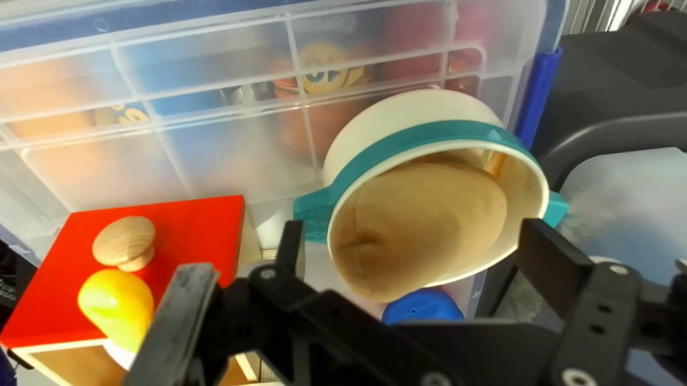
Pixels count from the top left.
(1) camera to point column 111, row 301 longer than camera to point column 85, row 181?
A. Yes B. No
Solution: B
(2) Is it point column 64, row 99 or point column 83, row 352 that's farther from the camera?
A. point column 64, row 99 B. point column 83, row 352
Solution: B
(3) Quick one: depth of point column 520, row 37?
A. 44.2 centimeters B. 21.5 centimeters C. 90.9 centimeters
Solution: B
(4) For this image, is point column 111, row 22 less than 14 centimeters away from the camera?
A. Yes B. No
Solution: B
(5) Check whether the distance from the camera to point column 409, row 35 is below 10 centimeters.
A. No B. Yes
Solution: A
